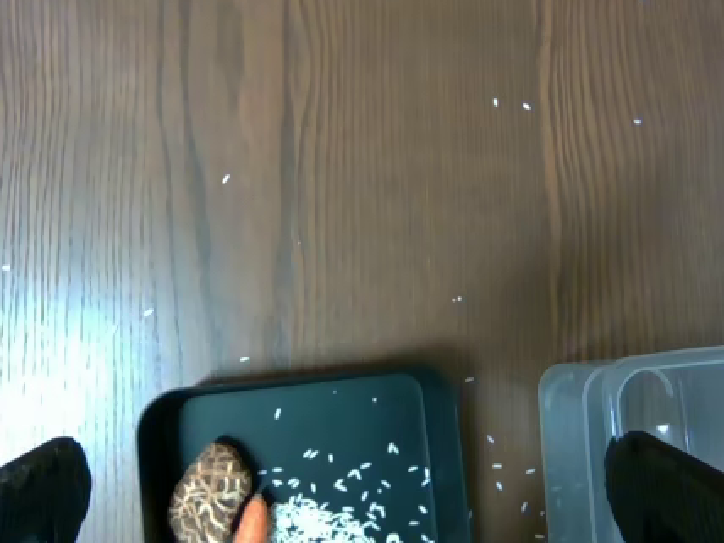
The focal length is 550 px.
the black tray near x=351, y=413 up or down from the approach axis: down
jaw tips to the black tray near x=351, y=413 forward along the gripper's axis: 8.4 in
